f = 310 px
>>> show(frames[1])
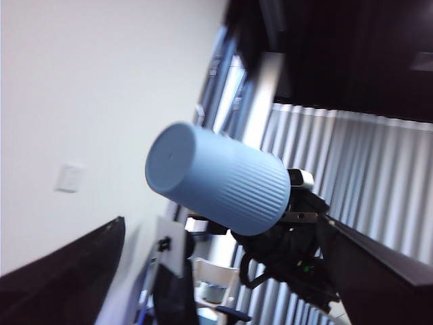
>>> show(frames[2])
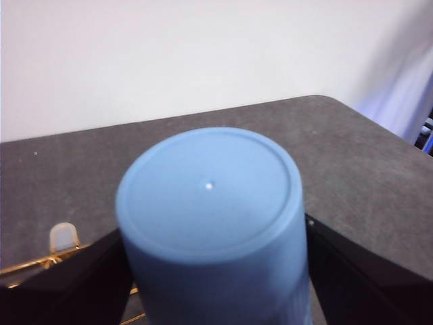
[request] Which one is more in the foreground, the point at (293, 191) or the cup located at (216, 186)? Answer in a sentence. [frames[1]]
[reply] That would be the cup located at (216, 186).
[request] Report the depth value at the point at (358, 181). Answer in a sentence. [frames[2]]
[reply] That's 597mm.
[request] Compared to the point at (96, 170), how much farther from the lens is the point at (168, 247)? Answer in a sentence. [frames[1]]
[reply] My estimate is 406mm.
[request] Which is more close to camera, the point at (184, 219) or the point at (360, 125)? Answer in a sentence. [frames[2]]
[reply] The closer one is the point at (184, 219).
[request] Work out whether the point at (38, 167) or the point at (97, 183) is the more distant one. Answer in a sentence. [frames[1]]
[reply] That would be the point at (97, 183).
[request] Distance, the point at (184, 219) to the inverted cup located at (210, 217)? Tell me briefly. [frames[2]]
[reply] Approximately 7mm.
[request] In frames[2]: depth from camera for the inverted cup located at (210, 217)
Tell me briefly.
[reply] Somewhere near 85mm.
